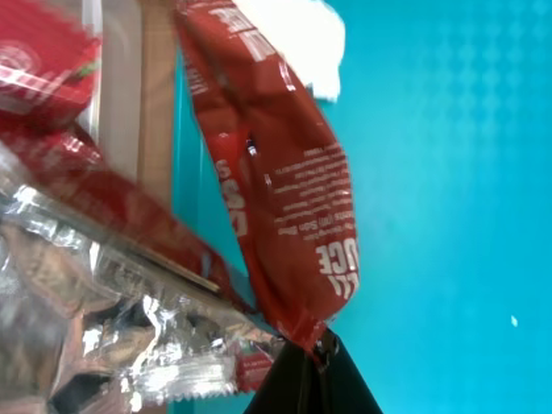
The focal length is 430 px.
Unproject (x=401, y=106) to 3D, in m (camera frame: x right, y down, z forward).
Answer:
(0.091, -0.073, 0.303)

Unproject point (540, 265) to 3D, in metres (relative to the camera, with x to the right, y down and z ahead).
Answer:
(0.195, 0.043, 0.298)

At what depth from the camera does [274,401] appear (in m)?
0.064

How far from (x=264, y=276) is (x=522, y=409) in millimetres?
307

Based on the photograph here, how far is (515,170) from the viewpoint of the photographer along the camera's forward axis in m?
0.298

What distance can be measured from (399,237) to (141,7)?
0.251m

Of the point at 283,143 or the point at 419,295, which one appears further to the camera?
the point at 419,295

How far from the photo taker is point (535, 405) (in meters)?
0.300

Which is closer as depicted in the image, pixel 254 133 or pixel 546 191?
pixel 254 133

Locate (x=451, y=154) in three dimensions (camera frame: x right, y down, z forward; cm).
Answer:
(12.8, -3.8, 30.1)

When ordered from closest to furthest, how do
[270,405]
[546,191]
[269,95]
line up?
[270,405] → [269,95] → [546,191]

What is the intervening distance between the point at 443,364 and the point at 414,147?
0.527 feet

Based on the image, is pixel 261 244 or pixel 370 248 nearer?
pixel 261 244

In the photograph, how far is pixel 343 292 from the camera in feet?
0.290

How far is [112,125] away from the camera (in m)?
0.316

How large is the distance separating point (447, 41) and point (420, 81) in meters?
0.035

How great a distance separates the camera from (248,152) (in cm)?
9.4

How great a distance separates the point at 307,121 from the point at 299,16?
22.2 centimetres

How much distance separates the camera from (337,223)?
89 mm

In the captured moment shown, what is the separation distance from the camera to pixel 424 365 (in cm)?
30.5

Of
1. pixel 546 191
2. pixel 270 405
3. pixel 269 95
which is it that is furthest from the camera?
pixel 546 191

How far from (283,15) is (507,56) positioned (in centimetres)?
16.6

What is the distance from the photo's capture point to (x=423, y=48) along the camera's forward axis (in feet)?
0.987
